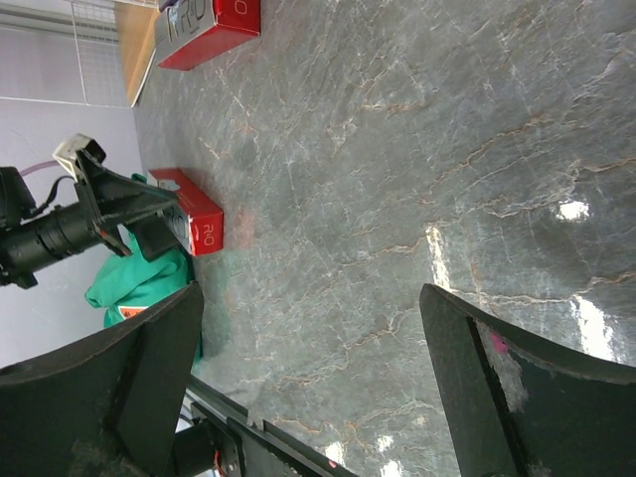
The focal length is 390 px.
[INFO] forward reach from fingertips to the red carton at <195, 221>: 8.1 inches
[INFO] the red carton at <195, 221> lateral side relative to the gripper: left
